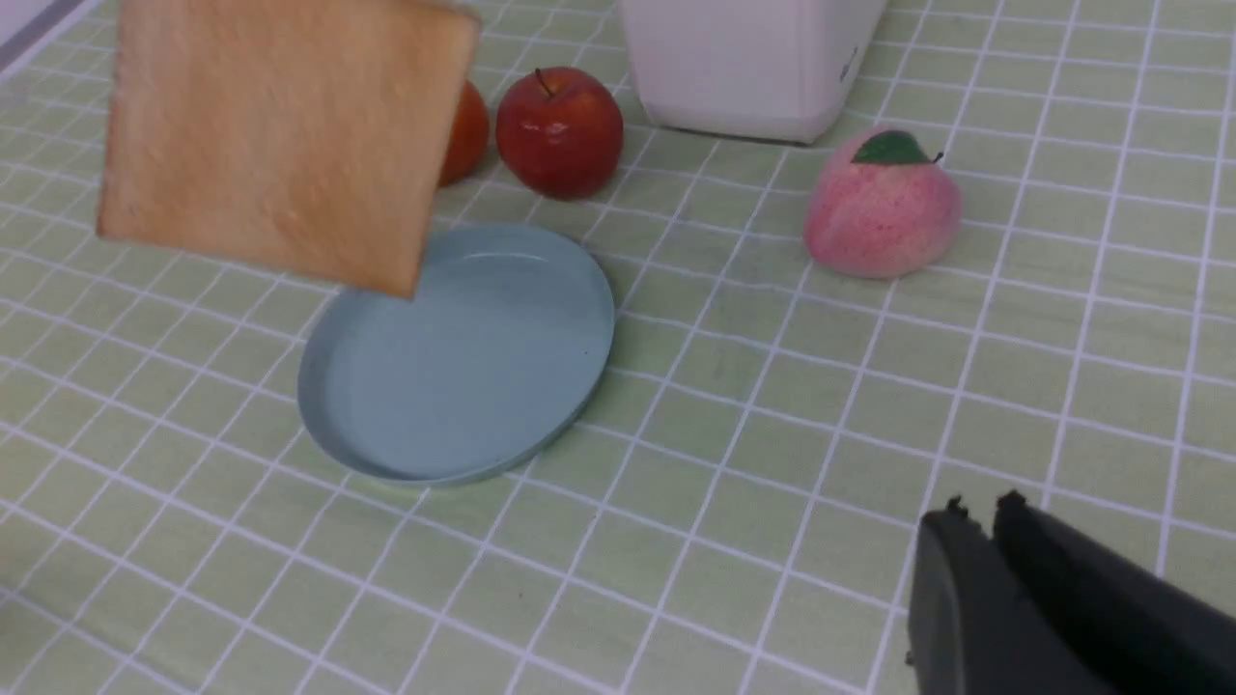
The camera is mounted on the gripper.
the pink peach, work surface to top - 79 mm
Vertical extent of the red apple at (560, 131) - 70 mm
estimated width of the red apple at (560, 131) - 80 mm
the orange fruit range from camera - 590 mm
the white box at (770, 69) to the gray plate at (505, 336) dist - 216 mm
